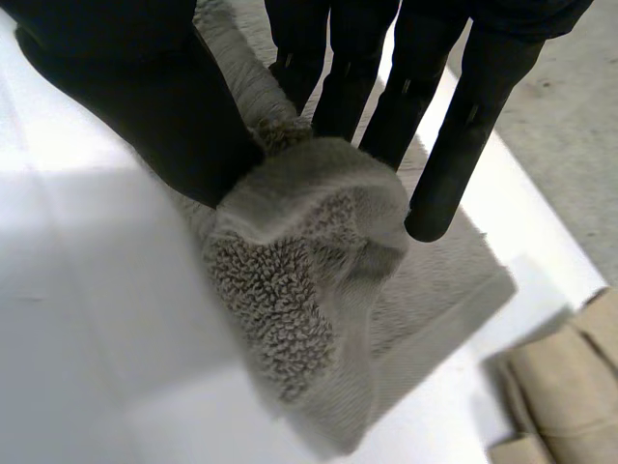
pixel <430, 403> camera range: 0.156 m.
distance from camera to pixel <50, 379>: 0.087 m.
deeper object, pixel <87, 429> vs pixel <16, 74>: Pixel <16, 74>.
range pixel <237, 343> to pixel <16, 74>: 0.111 m.
